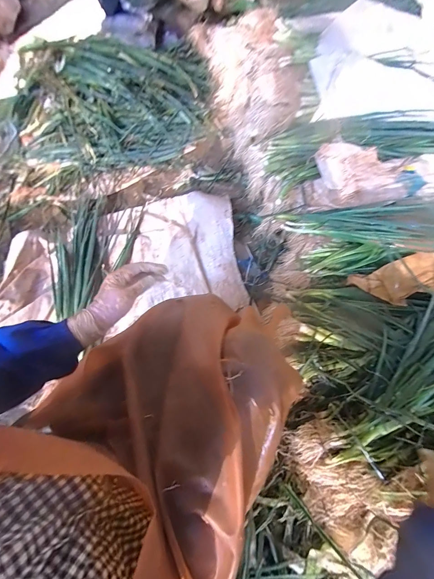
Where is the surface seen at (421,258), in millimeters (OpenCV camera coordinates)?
(574, -91, 707)

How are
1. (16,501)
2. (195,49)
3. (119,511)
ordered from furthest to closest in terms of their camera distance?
(195,49)
(119,511)
(16,501)

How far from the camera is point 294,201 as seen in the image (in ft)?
2.803

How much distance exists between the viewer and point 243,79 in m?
0.935

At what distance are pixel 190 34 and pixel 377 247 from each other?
61.95 inches

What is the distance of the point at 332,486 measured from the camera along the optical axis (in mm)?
555

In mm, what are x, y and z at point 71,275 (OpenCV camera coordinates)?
(-477, -55, 953)

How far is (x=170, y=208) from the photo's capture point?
1015mm

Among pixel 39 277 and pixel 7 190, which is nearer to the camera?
pixel 39 277

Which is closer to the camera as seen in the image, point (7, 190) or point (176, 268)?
point (176, 268)

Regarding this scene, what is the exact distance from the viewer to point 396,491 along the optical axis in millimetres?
484

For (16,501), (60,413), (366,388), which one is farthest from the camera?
(366,388)

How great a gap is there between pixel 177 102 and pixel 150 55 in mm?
206

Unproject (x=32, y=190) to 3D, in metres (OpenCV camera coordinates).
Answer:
(-0.716, -0.401, 1.110)

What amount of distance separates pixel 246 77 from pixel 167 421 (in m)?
1.096

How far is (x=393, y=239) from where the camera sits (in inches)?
27.75

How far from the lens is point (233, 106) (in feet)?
3.533

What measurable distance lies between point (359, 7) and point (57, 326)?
1362 mm

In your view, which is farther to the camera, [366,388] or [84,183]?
[84,183]

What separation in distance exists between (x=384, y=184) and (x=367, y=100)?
0.292 metres

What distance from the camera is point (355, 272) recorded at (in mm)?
776

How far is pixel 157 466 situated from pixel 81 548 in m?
0.184

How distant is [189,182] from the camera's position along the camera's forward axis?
1.072m
